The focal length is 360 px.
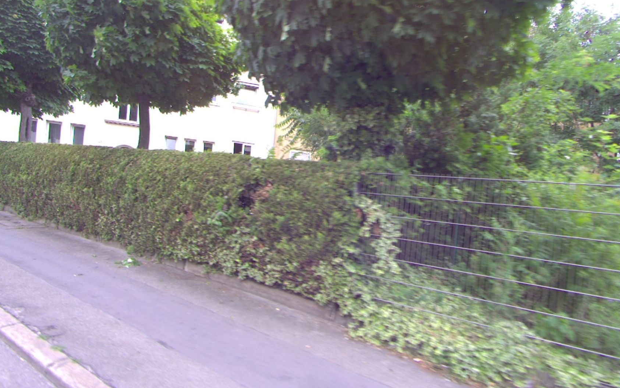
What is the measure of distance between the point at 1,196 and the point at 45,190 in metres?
2.54

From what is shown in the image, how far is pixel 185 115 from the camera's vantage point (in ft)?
24.7

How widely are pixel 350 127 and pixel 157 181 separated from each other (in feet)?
10.0

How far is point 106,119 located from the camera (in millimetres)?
16704

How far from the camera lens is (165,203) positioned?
5.20 m

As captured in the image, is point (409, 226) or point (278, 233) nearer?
point (409, 226)

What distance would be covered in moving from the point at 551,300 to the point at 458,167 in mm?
2208

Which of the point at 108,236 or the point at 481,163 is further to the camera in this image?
the point at 108,236

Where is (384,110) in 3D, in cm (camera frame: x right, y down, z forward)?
(81, -87, 393)

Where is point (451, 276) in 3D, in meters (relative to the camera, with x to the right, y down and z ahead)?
(1.78, 0.99, 4.49)

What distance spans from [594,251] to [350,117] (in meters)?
2.73

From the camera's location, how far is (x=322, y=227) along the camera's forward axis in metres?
3.80

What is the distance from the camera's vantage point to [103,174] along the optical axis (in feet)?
20.1

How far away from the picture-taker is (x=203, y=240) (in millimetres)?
4853

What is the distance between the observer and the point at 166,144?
1776cm

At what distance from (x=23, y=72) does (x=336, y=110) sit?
28.0 feet

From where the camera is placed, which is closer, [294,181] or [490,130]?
[294,181]

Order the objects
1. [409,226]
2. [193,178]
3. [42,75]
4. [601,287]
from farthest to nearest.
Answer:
[42,75] → [193,178] → [409,226] → [601,287]

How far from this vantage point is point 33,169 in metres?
7.74

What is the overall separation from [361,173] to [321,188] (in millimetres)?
444

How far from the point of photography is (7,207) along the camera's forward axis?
28.8ft

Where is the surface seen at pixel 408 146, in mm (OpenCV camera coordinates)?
(1306, -602, 4768)

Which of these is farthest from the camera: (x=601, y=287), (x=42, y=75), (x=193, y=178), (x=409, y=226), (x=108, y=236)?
(x=42, y=75)
